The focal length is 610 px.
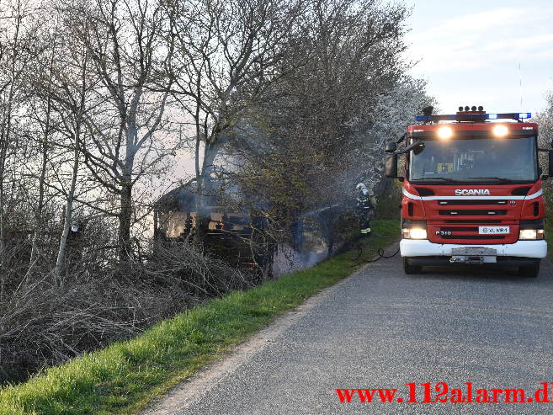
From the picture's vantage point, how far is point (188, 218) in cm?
1423

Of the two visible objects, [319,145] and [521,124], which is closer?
[521,124]

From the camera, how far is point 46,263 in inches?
453

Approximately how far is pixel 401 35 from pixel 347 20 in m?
5.63

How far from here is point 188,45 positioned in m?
13.7

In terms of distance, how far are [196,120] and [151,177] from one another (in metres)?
1.79

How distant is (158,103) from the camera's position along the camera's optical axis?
14.0 metres

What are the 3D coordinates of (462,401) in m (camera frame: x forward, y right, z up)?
(4.58, 1.38, -1.45)

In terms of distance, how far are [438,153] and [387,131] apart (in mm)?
23904

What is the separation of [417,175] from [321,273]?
9.82 ft

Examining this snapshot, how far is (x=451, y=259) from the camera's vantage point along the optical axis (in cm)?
1124

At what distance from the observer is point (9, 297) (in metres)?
9.64

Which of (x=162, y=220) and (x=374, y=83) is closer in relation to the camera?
(x=162, y=220)

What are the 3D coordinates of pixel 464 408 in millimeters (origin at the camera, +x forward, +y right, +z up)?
(4435, 1352, -1449)

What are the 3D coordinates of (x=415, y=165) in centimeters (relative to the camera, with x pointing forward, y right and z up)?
(1150, 260, 79)

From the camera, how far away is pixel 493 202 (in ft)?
36.0

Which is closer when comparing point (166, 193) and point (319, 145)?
point (166, 193)

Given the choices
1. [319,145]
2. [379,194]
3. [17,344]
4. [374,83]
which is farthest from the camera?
[379,194]

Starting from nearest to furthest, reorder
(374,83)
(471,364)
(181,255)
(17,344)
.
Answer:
1. (471,364)
2. (17,344)
3. (181,255)
4. (374,83)

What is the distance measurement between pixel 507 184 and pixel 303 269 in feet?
17.3

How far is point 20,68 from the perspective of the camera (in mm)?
10540

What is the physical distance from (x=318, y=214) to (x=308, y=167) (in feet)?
6.98

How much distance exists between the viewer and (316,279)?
11967 millimetres
